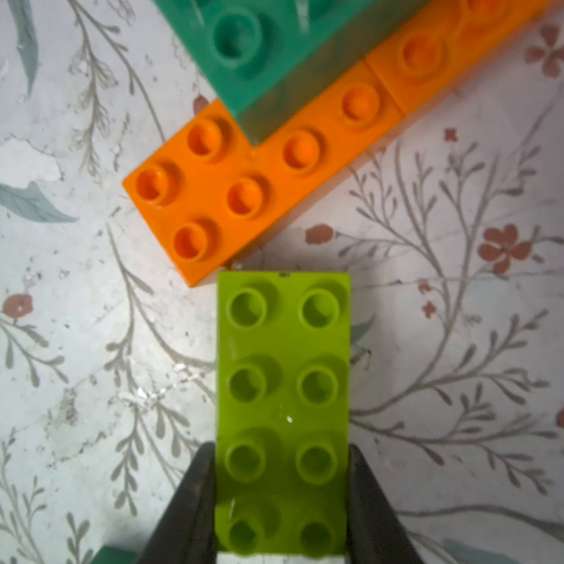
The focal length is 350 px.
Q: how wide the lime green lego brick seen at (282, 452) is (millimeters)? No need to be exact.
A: The lime green lego brick seen at (282, 452): about 30 millimetres.
